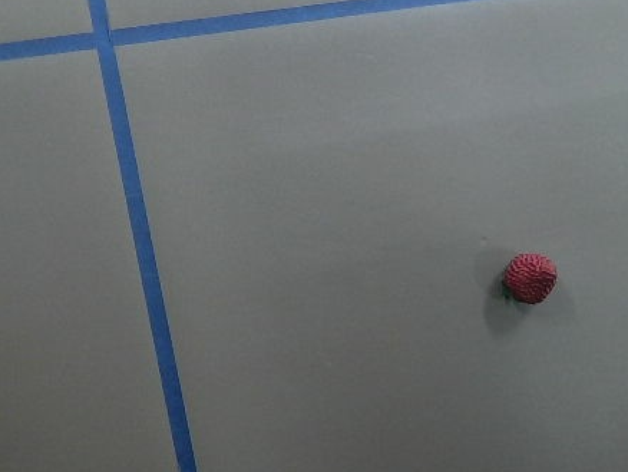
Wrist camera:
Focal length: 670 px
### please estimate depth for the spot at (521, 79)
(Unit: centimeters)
43.4 centimetres from the camera.

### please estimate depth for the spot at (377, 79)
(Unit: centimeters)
41.6 centimetres from the camera.

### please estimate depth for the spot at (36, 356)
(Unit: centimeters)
36.7 centimetres from the camera.

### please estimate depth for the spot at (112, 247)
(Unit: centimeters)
38.0 centimetres from the camera.

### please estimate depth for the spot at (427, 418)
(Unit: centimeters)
40.1 centimetres from the camera.

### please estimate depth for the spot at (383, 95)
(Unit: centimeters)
41.6 centimetres from the camera.

